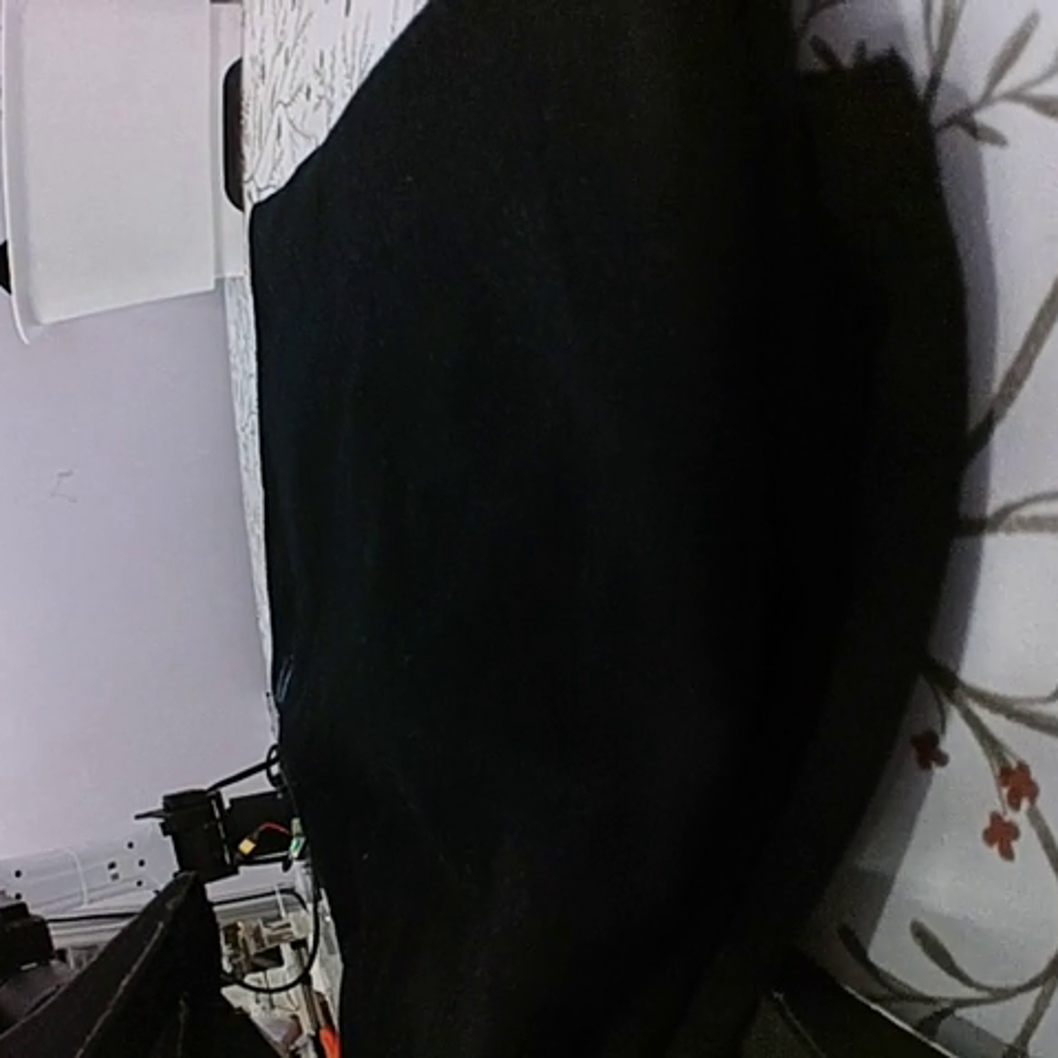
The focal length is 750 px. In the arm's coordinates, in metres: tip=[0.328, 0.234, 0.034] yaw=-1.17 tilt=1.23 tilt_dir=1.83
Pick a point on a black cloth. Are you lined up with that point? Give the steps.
Black cloth: pixel (646, 508)
Where the gripper would land if lowered vertically: (530, 884)
Error right in the picture ≈ 0.009 m
Error up in the picture ≈ 0.057 m
Picture right, in the arm's axes = (cos(yaw), sin(yaw)) = (cos(-1.17), sin(-1.17)) = (0.390, -0.921)
Picture up, in the arm's axes = (-sin(yaw), cos(yaw)) = (0.921, 0.390)
Move = error right × picture right + error up × picture up = 0.009 × (0.390, -0.921) + 0.057 × (0.921, 0.390) = (0.056, 0.014) m
New position = tip + move = (0.328, 0.234) + (0.056, 0.014) = (0.384, 0.248) m
Length of the move = √(0.056² + 0.014²) = 0.058 m
Lined up (within 0.02 m)? 0.058 ≥ 0.02, so no
